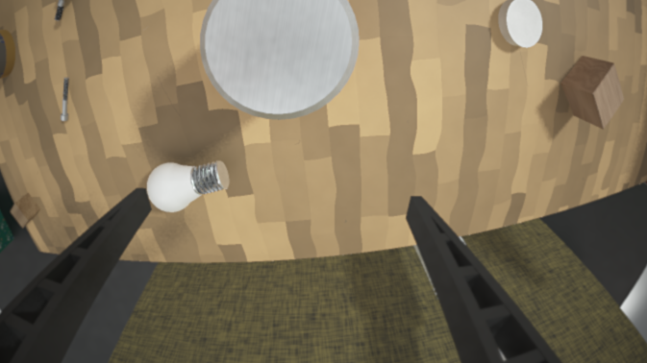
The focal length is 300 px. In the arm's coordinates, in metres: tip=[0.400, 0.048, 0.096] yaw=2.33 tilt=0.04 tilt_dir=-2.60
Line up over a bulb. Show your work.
Bulb: pixel (185, 183)
Where the gripper would land: (291, 100)
Error right in the image: about -0.088 m
Error up in the image: about -0.062 m
Image right, in the arm's axes = (cos(yaw), sin(yaw)) = (cos(2.33), sin(2.33)) = (-0.688, 0.725)
Image up, in the arm's axes = (-sin(yaw), cos(yaw)) = (-0.725, -0.688)
Move = error right * image right + error up * image up = -0.088 * (-0.688, 0.725) + (-0.062) * (-0.725, -0.688) = (0.105, -0.021) m
New position = tip + move = (0.400, 0.048) + (0.105, -0.021) = (0.505, 0.027) m
Length of the move = sqrt(0.105^2 + (-0.021)^2) = 0.107 m
Lined up before the move (within 0.02 m)? 0.107 >= 0.02, so no
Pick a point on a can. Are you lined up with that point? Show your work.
Can: pixel (279, 41)
Where the gripper would land: (291, 100)
Error right in the image: about -0.002 m
Error up in the image: about 0.052 m
Image right, in the arm's axes = (cos(yaw), sin(yaw)) = (cos(2.33), sin(2.33)) = (-0.688, 0.725)
Image up, in the arm's axes = (-sin(yaw), cos(yaw)) = (-0.725, -0.688)
Move = error right * image right + error up * image up = -0.002 * (-0.688, 0.725) + 0.052 * (-0.725, -0.688) = (-0.036, -0.037) m
New position = tip + move = (0.400, 0.048) + (-0.036, -0.037) = (0.364, 0.011) m
Length of the move = sqrt((-0.036)^2 + (-0.037)^2) = 0.052 m
Lined up (within 0.02 m)? 0.052 >= 0.02, so no
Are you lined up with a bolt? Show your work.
Bolt: pixel (64, 100)
Where the gripper would land: (291, 100)
Error right in the image: about -0.234 m
Error up in the image: about 0.009 m
Image right, in the arm's axes = (cos(yaw), sin(yaw)) = (cos(2.33), sin(2.33)) = (-0.688, 0.725)
Image up, in the arm's axes = (-sin(yaw), cos(yaw)) = (-0.725, -0.688)
Move = error right * image right + error up * image up = -0.234 * (-0.688, 0.725) + 0.009 * (-0.725, -0.688) = (0.154, -0.176) m
New position = tip + move = (0.400, 0.048) + (0.154, -0.176) = (0.554, -0.128) m
Length of the move = sqrt(0.154^2 + (-0.176)^2) = 0.234 m
Lined up (within 0.02 m)? 0.234 >= 0.02, so no
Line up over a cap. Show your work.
Cap: pixel (520, 22)
Where the gripper would land: (291, 100)
Error right in the image: about 0.201 m
Error up in the image: about 0.089 m
Image right, in the arm's axes = (cos(yaw), sin(yaw)) = (cos(2.33), sin(2.33)) = (-0.688, 0.725)
Image up, in the arm's axes = (-sin(yaw), cos(yaw)) = (-0.725, -0.688)
Move = error right * image right + error up * image up = 0.201 * (-0.688, 0.725) + 0.089 * (-0.725, -0.688) = (-0.203, 0.084) m
New position = tip + move = (0.400, 0.048) + (-0.203, 0.084) = (0.197, 0.132) m
Length of the move = sqrt((-0.203)^2 + 0.084^2) = 0.220 m
Lined up before the move (within 0.02 m)? 0.220 >= 0.02, so no
